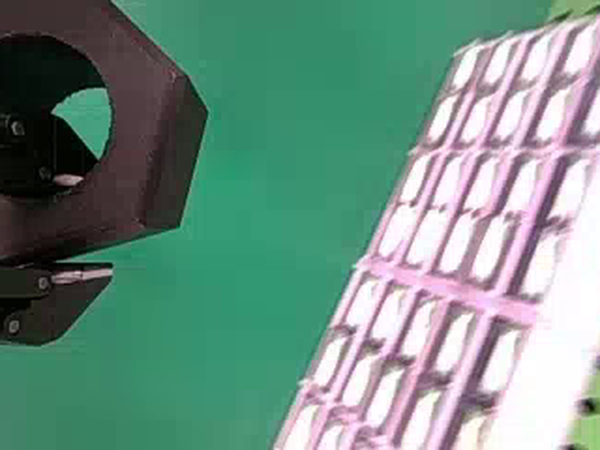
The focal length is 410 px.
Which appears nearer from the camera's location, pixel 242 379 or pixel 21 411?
pixel 21 411

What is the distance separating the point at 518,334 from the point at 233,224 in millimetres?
286

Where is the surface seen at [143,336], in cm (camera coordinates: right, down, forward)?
(-16.1, 11.4, 40.3)

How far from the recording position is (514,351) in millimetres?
352

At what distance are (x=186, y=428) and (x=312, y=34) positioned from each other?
1.484ft

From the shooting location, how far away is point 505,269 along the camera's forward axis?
0.392 meters

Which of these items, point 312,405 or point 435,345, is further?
point 312,405

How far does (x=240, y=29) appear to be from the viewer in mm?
393

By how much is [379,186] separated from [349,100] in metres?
0.118

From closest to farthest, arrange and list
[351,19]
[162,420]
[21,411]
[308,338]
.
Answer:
[21,411] < [162,420] < [351,19] < [308,338]

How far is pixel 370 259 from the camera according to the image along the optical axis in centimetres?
51.5

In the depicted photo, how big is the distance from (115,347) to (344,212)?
29.8 cm

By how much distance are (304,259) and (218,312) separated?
0.387 ft

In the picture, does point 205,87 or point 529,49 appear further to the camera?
point 529,49

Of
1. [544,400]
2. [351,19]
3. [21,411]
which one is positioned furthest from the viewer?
[351,19]

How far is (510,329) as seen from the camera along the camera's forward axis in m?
0.363

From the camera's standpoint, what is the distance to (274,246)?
1.516 ft

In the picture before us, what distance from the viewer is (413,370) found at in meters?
0.406

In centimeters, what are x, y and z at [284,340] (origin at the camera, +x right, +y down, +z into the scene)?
(-2.0, 13.9, 48.5)

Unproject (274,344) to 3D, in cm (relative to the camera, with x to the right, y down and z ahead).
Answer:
(-3.1, 14.2, 48.0)

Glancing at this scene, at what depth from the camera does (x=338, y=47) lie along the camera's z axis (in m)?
0.457

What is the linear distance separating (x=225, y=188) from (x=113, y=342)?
191 millimetres

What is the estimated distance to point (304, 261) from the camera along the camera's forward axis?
0.485m
